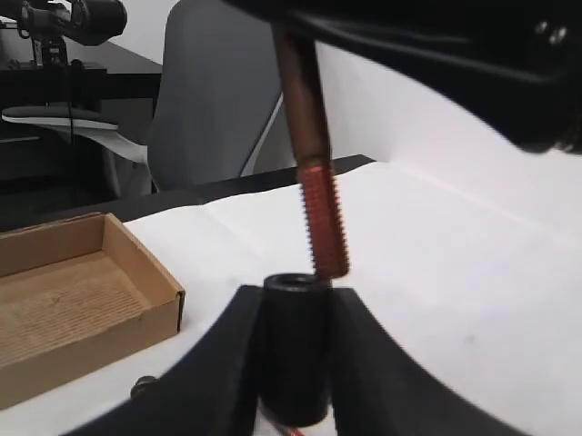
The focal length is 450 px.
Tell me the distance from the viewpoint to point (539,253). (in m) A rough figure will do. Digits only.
0.56
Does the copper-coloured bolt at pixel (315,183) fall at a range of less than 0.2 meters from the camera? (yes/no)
yes
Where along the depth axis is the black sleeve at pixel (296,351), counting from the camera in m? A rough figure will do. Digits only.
0.10
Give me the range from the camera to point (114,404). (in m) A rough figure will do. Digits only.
0.30
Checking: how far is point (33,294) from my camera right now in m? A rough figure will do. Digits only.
0.39
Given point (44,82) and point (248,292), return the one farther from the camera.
point (44,82)
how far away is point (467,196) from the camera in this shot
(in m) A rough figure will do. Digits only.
0.70
